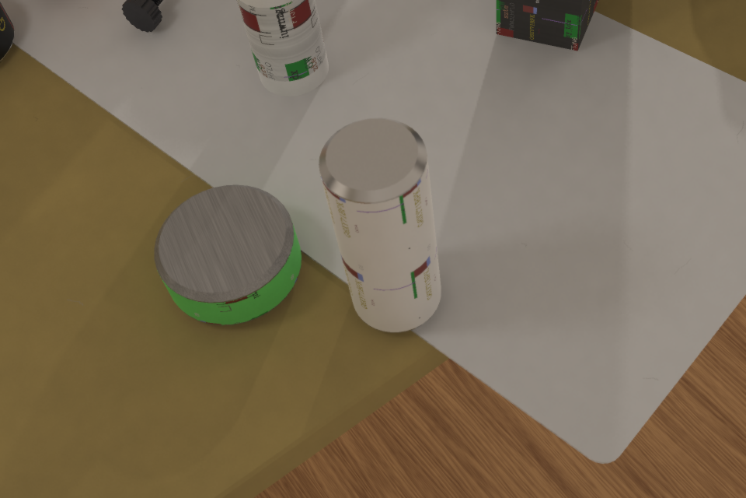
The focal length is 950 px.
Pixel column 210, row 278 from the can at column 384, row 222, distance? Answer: It comes to 5.4 inches.
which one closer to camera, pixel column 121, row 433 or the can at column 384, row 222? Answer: I'd say the can at column 384, row 222.
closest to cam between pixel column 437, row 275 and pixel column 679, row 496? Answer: That would be pixel column 437, row 275.
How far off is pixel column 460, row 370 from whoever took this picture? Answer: 55.2 inches or so.
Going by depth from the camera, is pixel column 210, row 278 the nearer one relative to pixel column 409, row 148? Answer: No.
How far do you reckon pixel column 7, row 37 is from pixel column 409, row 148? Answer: 16.3 inches
